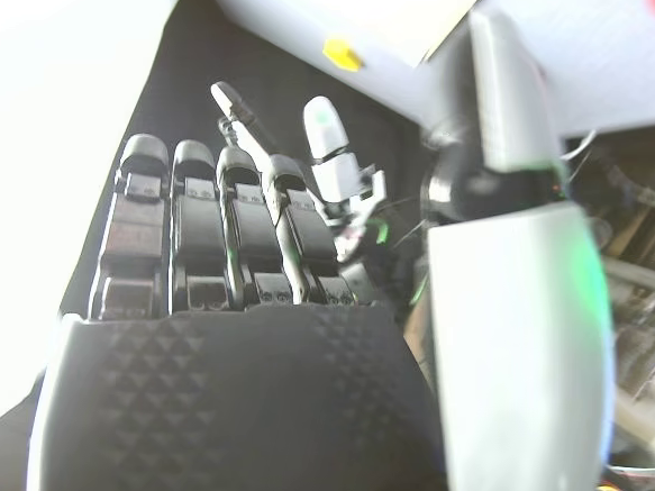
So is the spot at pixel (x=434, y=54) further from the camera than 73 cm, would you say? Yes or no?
no
